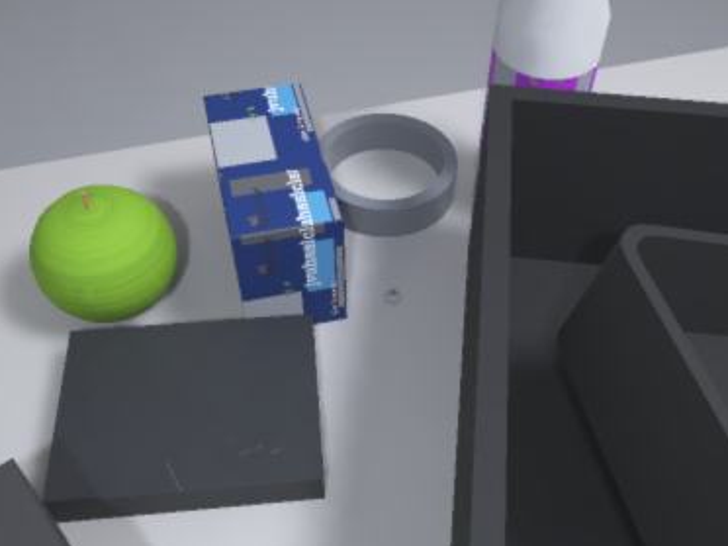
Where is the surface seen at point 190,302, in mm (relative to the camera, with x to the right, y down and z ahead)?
(-102, 17, 495)

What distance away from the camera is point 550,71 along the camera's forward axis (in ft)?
1.457

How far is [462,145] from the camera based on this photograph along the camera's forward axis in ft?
1.932

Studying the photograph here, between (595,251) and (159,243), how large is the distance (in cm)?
25.4

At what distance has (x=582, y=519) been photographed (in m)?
0.399

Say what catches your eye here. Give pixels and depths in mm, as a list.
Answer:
- box (278,204): 432 mm

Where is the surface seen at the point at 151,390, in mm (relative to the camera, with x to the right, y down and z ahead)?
(-108, 60, 428)

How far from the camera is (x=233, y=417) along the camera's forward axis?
0.417 meters

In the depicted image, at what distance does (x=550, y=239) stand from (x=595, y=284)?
0.471 ft

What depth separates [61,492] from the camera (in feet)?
1.281

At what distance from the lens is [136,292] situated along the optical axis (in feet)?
1.473

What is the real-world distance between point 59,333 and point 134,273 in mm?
72

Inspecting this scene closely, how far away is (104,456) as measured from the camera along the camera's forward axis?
402mm

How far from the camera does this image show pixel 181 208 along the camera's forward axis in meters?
0.547
